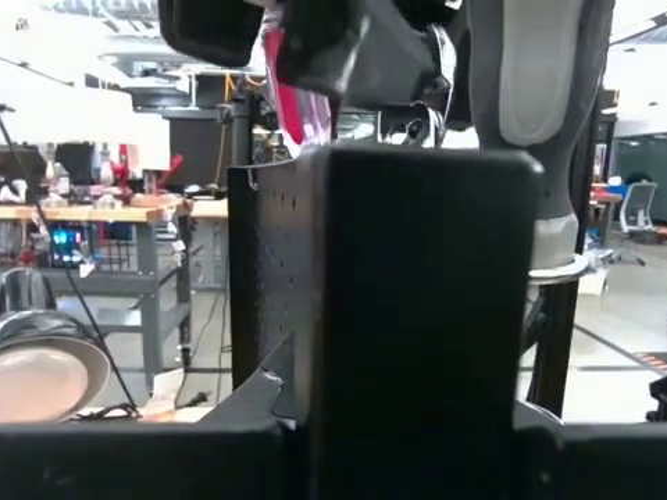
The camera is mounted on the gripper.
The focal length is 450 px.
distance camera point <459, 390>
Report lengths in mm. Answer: 62 mm
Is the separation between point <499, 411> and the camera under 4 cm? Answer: No
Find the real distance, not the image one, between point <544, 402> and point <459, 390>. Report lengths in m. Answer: 0.662 m
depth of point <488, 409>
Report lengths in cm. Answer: 6.2 cm
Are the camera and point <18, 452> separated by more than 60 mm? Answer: No
